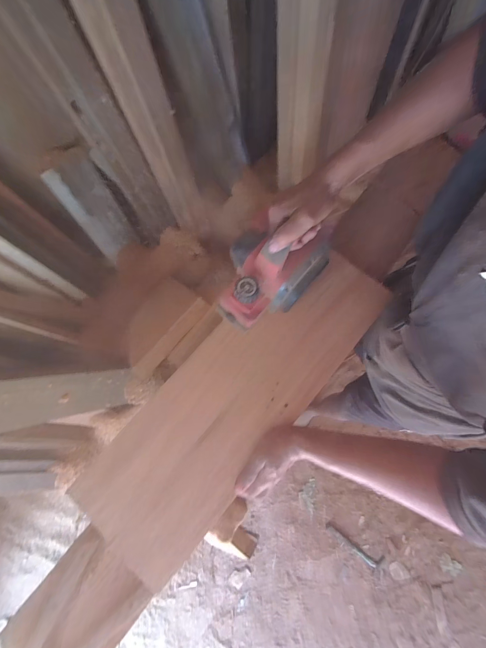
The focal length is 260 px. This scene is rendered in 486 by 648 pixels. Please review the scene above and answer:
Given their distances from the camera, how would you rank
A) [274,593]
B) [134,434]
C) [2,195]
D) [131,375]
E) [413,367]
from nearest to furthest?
[413,367] < [134,434] < [2,195] < [131,375] < [274,593]

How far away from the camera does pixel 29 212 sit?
745mm

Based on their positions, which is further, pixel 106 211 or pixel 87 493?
pixel 106 211

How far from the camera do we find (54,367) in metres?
0.791

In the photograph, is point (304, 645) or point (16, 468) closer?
point (16, 468)

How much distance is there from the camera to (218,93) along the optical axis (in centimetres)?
95.4

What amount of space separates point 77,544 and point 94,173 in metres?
0.958

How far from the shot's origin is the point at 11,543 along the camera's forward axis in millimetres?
1042

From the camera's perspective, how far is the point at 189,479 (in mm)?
445

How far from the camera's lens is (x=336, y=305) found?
1.677 ft

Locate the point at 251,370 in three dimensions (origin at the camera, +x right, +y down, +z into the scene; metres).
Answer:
(0.016, 0.085, 0.488)

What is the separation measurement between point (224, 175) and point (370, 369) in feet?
3.115

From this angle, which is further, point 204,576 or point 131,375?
point 204,576

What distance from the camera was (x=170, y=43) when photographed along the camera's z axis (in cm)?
69.6

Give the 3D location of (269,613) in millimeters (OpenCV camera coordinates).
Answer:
(100, 1111, 1014)

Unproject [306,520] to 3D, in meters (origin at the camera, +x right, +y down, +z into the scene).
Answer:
(0.262, 0.807, 1.080)

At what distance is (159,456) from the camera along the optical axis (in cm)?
45.4

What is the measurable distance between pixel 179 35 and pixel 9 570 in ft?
6.202

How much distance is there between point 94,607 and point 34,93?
1.021m

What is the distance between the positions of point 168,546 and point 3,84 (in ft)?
3.181

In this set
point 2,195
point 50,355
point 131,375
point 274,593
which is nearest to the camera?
point 2,195

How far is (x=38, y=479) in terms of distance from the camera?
0.864 m

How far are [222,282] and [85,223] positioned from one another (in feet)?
1.801
